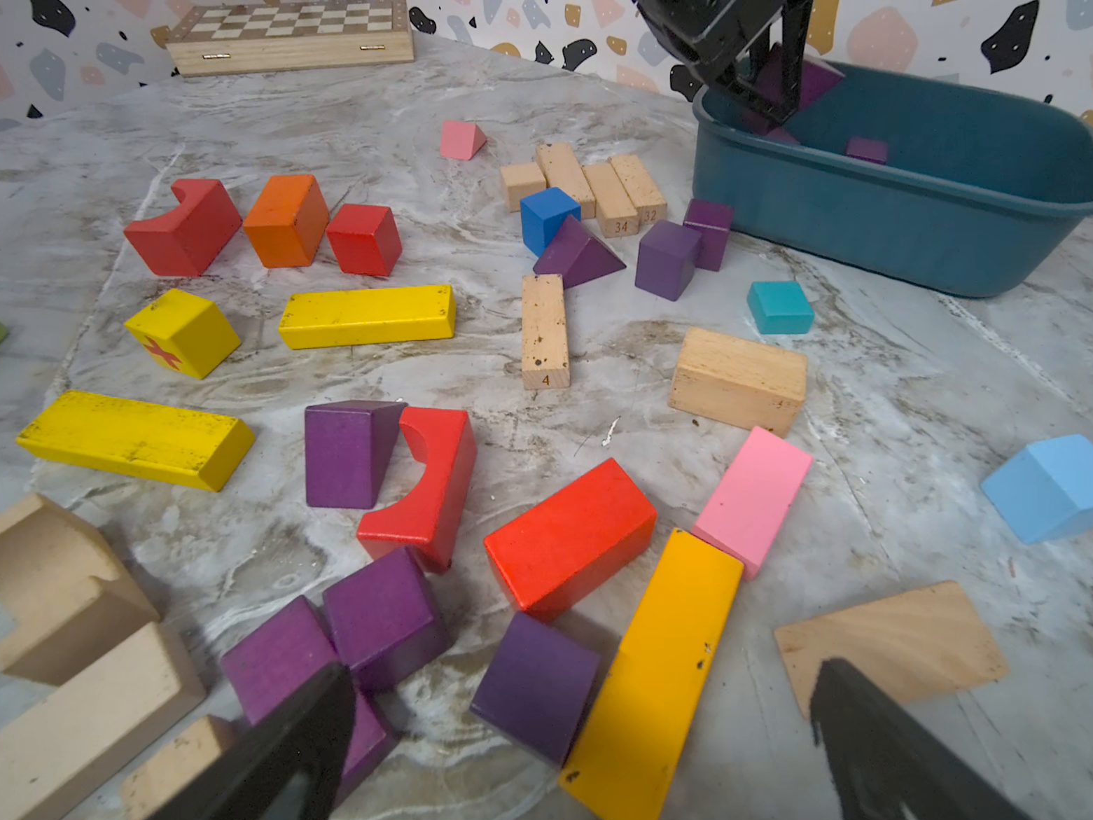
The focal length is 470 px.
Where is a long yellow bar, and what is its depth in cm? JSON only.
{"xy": [617, 774], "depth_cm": 13.9}
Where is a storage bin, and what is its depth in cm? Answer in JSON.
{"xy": [996, 173], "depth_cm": 35.7}
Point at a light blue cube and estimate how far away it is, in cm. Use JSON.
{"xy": [1056, 491], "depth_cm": 18.7}
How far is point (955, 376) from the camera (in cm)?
26.2
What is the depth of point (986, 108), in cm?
34.2
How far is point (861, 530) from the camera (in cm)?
20.4
